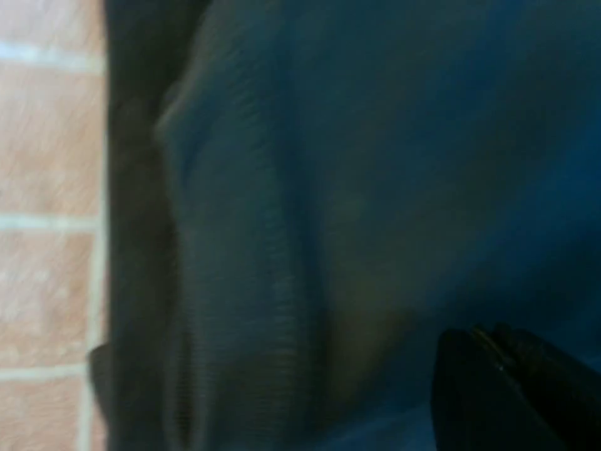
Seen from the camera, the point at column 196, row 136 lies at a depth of 5.5 inches.
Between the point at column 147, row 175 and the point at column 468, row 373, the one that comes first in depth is the point at column 468, row 373.
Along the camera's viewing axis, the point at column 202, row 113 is 5.5 inches out.
